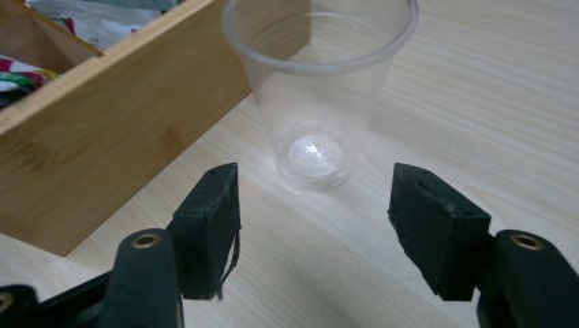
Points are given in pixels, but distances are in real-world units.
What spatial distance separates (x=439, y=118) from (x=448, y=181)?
49 mm

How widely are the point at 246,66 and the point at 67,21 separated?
136 mm

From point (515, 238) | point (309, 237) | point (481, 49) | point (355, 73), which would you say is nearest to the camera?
point (515, 238)

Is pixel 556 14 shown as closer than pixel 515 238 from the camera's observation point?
No

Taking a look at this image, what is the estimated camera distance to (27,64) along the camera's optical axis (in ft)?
0.53

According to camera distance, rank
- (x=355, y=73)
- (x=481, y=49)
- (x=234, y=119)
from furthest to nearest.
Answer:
(x=481, y=49)
(x=234, y=119)
(x=355, y=73)

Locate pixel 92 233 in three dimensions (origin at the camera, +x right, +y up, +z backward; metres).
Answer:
(-0.111, -0.039, -0.166)

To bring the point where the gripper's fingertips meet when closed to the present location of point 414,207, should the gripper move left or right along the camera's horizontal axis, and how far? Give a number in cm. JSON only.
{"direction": "right", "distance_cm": 2.7}

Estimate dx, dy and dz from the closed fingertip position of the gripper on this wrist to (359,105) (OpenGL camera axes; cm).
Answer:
(1.8, 2.8, 0.1)

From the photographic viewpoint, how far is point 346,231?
0.524 ft

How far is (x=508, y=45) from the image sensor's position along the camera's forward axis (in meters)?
0.23

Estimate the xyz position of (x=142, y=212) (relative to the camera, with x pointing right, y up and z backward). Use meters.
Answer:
(-0.085, -0.029, -0.172)

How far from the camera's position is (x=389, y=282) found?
0.14 m

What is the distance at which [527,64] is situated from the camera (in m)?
0.22

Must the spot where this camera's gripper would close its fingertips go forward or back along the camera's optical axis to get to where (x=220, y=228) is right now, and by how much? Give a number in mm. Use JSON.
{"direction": "back", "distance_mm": 35}

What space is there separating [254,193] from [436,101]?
14.1 centimetres

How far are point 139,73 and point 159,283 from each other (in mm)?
122

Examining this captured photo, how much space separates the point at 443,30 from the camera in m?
0.25

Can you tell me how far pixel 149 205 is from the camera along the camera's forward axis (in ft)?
0.57

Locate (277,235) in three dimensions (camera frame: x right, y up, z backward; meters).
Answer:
(-0.006, -0.039, -0.161)

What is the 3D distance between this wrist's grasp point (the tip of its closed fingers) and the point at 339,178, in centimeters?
5.7

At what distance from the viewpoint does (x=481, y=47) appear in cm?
23.6

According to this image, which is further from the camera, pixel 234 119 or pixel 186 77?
pixel 234 119

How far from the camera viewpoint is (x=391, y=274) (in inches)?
5.78

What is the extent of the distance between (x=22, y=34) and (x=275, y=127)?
155 mm

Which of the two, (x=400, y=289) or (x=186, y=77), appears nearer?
(x=400, y=289)

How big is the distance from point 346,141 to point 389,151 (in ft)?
0.22
